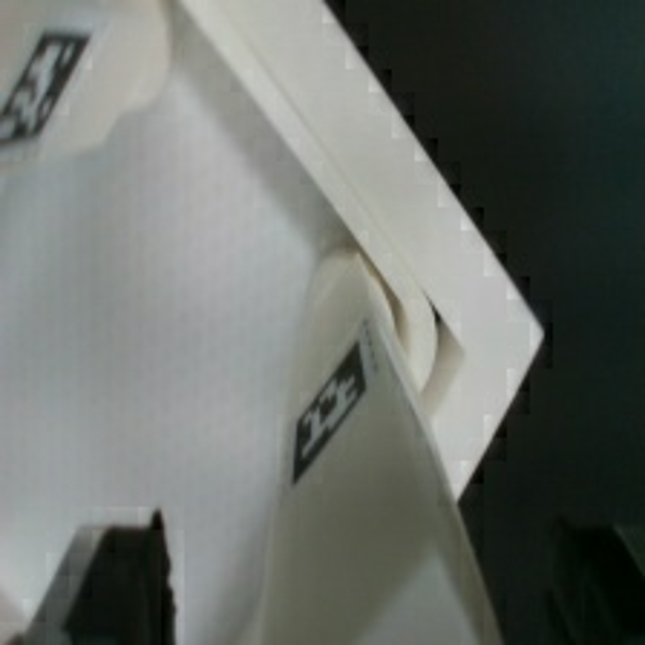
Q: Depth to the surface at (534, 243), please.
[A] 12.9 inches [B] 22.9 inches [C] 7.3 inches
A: [C] 7.3 inches
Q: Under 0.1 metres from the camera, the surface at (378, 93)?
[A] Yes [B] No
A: [B] No
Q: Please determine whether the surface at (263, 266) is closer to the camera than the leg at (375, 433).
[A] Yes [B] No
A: [B] No
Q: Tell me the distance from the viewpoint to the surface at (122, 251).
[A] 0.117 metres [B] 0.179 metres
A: [B] 0.179 metres
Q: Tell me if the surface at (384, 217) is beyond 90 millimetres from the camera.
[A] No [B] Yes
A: [B] Yes
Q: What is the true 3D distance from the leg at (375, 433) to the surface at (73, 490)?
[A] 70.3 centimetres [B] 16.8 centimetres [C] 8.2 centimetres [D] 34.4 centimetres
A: [B] 16.8 centimetres
